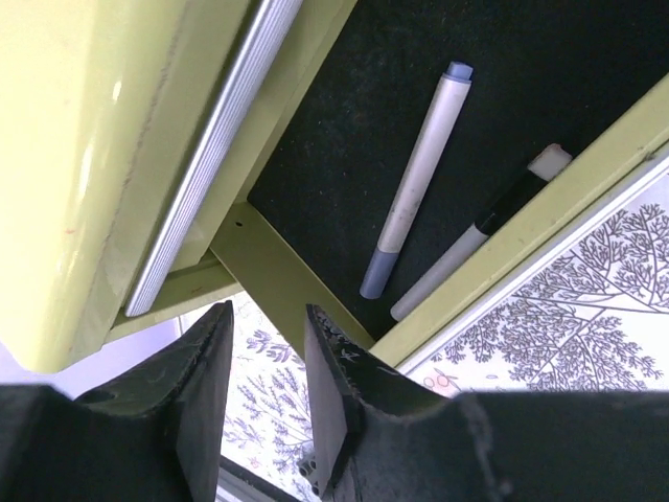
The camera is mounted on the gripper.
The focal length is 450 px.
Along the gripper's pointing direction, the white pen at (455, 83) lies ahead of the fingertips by 4 inches.
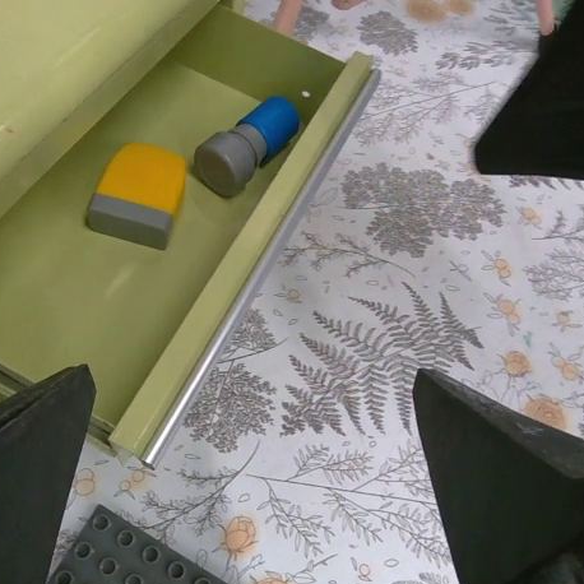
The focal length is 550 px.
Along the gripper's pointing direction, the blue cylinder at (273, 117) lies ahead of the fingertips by 8 inches.
